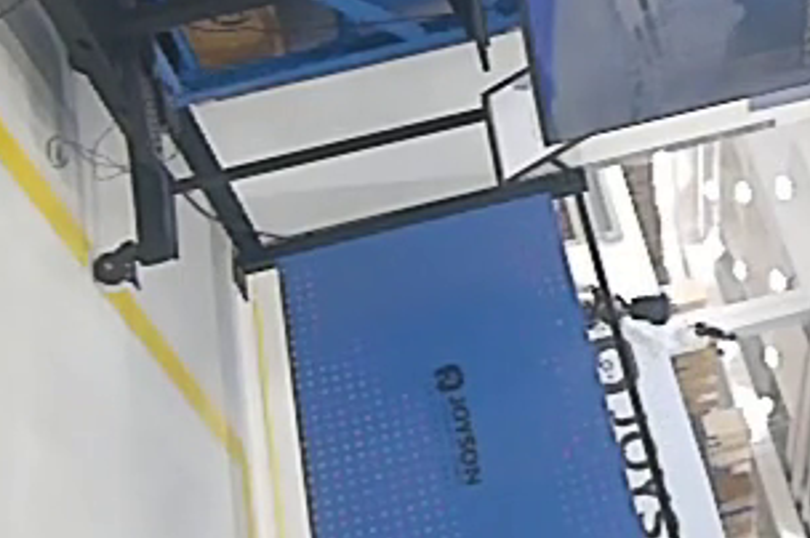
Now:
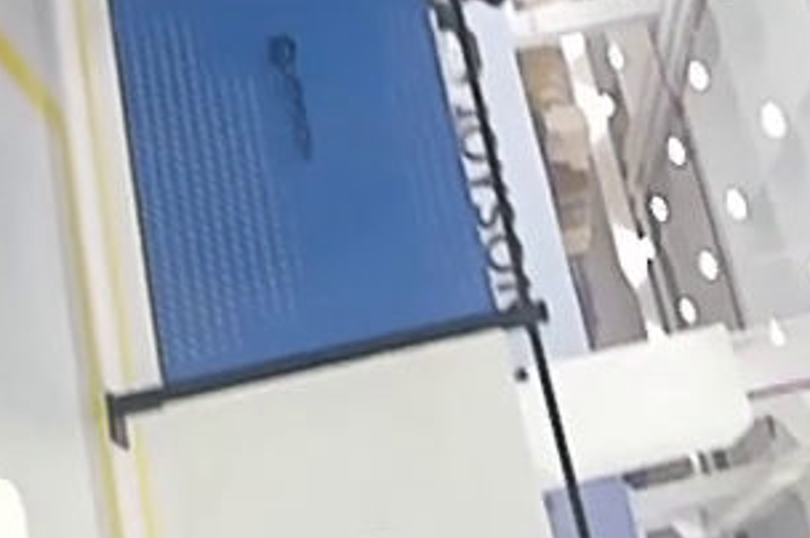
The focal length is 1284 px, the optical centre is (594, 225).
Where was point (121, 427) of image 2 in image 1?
out of view
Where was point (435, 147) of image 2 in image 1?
[598, 461]
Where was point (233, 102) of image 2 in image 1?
[405, 428]
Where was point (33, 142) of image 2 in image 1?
[218, 476]
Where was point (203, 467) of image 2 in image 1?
out of view
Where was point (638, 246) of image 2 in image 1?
out of view
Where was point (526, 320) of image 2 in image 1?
out of view
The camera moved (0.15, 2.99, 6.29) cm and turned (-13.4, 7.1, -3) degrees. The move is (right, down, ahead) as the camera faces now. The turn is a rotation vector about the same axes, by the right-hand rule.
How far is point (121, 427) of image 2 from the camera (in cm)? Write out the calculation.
Same point in image 1: out of view, so can't triangulate
Estimated depth ≈ 331.1 cm
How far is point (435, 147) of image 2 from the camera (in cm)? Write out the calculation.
Same point in image 1: (598, 461)
Lens distortion: small
Without the rotation = (598, 461) rotated by (13.4, -7.1, 3) degrees = (434, 154)
Disparity in y = 154 - 147 = 7 px, too small to triangulate
Estimated depth ≈ 355.8 cm
